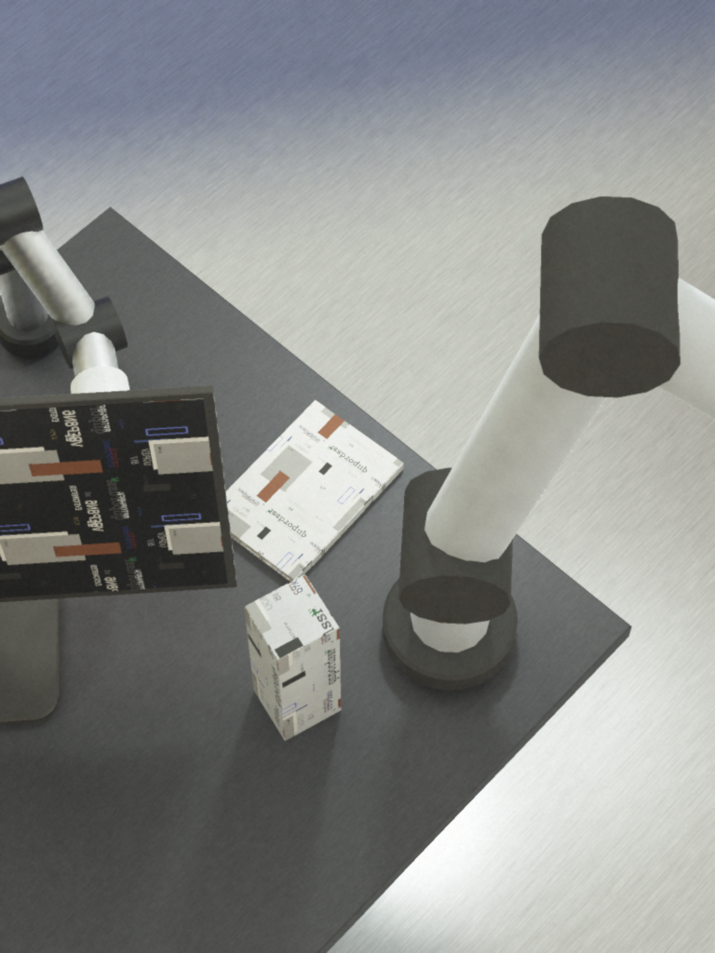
Query: How far would I have to move to get from the book located at (307, 490) to the box located at (294, 656) in a straight line?
A: 21 centimeters
B: 34 centimeters
C: 14 centimeters
Result: B
Query: Can you see whether the box located at (294, 656) or the book located at (307, 490) is farther from the camera?
A: the book
B: the box
Result: A
Query: For this image, is the camera closer to the spot at (262, 819) or not, when compared with the spot at (674, 252)?
A: Yes
B: No
Result: B
Query: Which of the two, the spot at (487, 658) or the spot at (145, 92), is further from the camera?
A: the spot at (145, 92)
B: the spot at (487, 658)
Result: A
Query: Please report the distance between the lens and the spot at (437, 675).
A: 343 centimeters
B: 206 centimeters
Result: B
Query: dist the spot at (204, 554) to the spot at (261, 664)?
A: 13 centimeters
B: 20 centimeters
C: 8 centimeters
D: 32 centimeters
Result: A
Query: At what distance from the camera does the spot at (204, 554) appear?
A: 194 centimeters
B: 90 centimeters
Result: A
